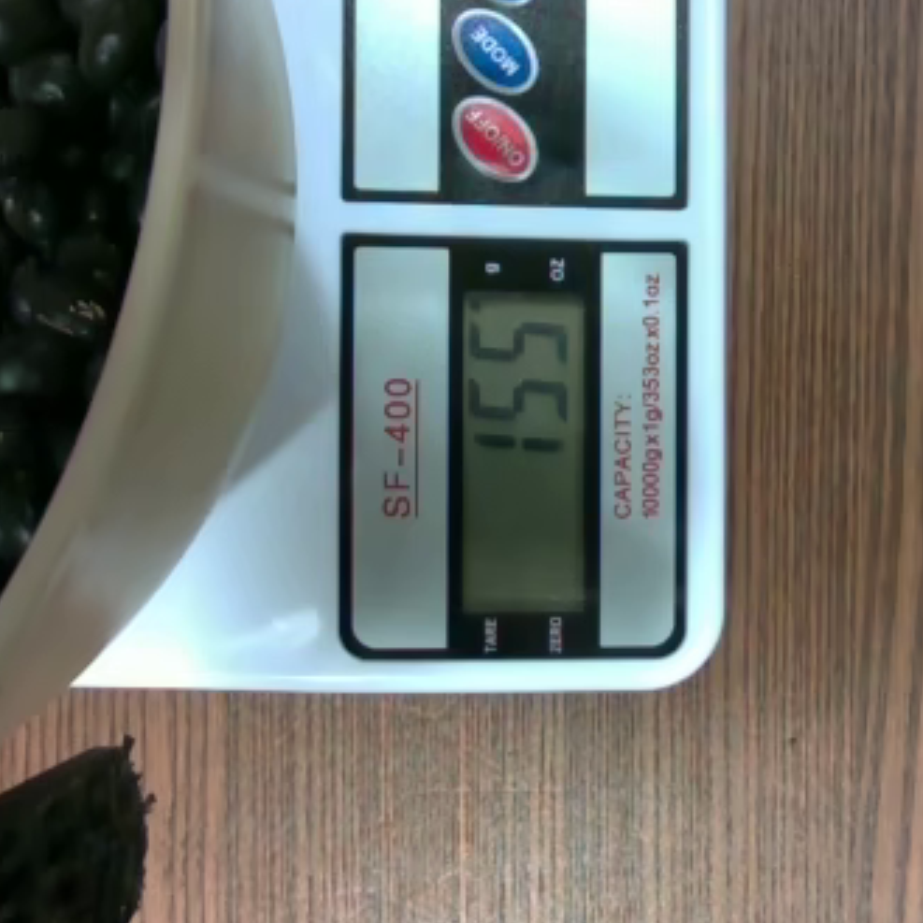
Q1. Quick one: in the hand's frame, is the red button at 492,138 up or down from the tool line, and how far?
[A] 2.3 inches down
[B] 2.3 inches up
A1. B

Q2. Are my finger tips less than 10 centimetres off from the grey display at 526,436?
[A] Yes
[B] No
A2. A

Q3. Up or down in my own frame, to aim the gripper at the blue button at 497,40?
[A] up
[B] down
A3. A

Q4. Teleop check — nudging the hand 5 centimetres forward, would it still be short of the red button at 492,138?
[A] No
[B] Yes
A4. B

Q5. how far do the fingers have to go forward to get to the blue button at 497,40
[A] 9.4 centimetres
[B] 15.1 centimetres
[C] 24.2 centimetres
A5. A

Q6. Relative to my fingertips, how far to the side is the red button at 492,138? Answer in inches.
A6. 0.6 inches to the left

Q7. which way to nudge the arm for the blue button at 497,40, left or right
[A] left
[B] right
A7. A

